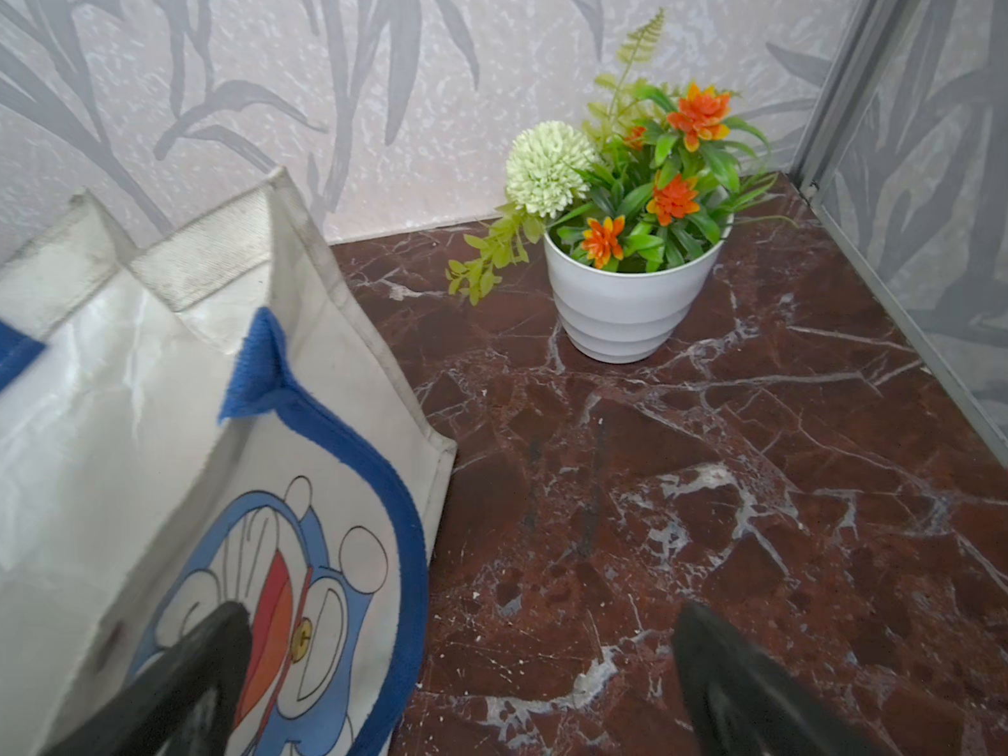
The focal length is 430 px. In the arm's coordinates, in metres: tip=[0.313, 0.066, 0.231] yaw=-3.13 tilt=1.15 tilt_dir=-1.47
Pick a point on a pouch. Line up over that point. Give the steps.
Pouch: at (25, 486)
Spot straight below the gripper: (531, 702)
Offset right in the picture ≈ -0.214 m
Offset up in the picture ≈ 0.066 m
Picture right, in the arm's axes = (cos(yaw), sin(yaw)) = (cos(-3.13), sin(-3.13)) = (-1.000, -0.012)
Picture up, in the arm's axes = (-sin(yaw), cos(yaw)) = (0.012, -1.000)
Move = offset right × picture right + offset up × picture up = -0.214 × (-1.000, -0.012) + 0.066 × (0.012, -1.000) = (0.215, -0.063) m
Goal = tip + move = (0.313, 0.066) + (0.215, -0.063) = (0.528, 0.003) m
Distance to move = √(0.215² + (-0.063)²) = 0.224 m
Lined up before the move (within 0.02 m)? 0.224 ≥ 0.02, so no
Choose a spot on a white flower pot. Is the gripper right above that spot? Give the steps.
White flower pot: at (628, 301)
Spot straight below the gripper: (531, 702)
Offset right in the picture ≈ 0.095 m
Offset up in the picture ≈ 0.208 m
Picture right, in the arm's axes = (cos(yaw), sin(yaw)) = (cos(-3.13), sin(-3.13)) = (-1.000, -0.012)
Picture up, in the arm's axes = (-sin(yaw), cos(yaw)) = (0.012, -1.000)
Move = offset right × picture right + offset up × picture up = 0.095 × (-1.000, -0.012) + 0.208 × (0.012, -1.000) = (-0.093, -0.209) m
Goal = tip + move = (0.313, 0.066) + (-0.093, -0.209) = (0.220, -0.143) m
Distance to move = √((-0.093)² + (-0.209)²) = 0.229 m
Lined up (within 0.02 m)? 0.229 ≥ 0.02, so no
